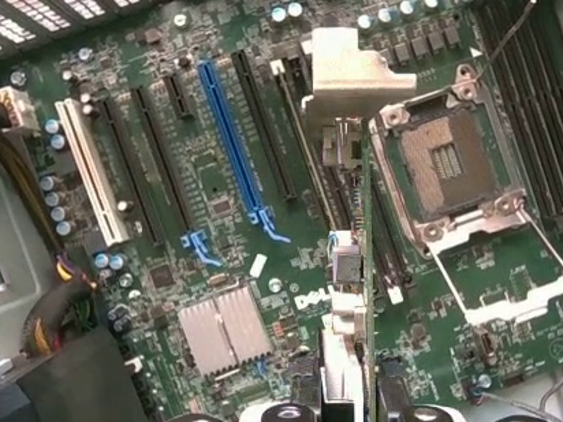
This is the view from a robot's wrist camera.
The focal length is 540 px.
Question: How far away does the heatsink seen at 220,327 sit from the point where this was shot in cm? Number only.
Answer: 31.4

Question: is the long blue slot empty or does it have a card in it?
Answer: empty

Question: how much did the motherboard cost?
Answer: i can't tell what the motherboard cost from a photo.

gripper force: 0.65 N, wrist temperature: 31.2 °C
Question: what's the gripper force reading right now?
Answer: the gripper force reads 0.65 N.

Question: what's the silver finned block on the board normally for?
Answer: cooling a chip

